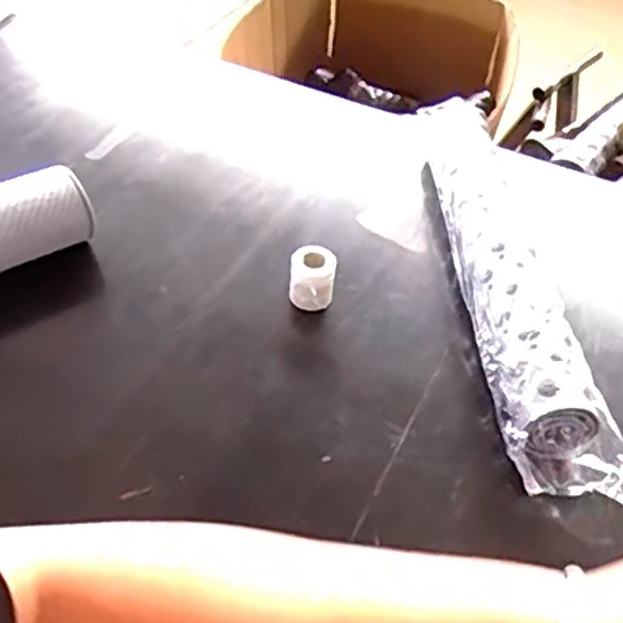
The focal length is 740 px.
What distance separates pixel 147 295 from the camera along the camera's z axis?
1.002 metres

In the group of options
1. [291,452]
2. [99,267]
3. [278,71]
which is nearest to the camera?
[291,452]

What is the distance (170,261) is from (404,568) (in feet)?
2.485

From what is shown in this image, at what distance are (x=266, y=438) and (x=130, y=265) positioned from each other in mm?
331

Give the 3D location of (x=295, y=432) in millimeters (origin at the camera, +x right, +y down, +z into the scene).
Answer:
(-18, 132, 823)

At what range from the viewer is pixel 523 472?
78.2 cm

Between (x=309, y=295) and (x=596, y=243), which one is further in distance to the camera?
(x=596, y=243)

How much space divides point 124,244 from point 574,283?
60.8 cm

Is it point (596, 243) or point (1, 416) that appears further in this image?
point (596, 243)

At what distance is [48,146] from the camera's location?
1137 mm

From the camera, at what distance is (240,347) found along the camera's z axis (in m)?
0.904

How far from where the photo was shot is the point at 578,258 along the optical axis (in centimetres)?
103.9

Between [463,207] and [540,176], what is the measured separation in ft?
0.526

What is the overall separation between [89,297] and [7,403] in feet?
0.593

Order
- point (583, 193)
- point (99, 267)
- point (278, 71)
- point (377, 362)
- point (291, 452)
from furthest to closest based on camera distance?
point (278, 71), point (583, 193), point (99, 267), point (377, 362), point (291, 452)

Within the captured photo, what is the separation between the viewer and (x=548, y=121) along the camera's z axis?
164.4cm

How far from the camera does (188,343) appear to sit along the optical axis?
89.9 centimetres

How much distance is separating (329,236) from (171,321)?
0.927ft

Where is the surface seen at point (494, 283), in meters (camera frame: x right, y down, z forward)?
(0.224, -0.034, 0.911)

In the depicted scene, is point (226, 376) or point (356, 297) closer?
point (226, 376)

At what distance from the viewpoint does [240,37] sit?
5.584 ft

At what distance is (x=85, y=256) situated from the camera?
3.235 ft

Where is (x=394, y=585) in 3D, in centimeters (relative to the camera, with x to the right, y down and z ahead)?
(3.3, 11.1, 30.5)
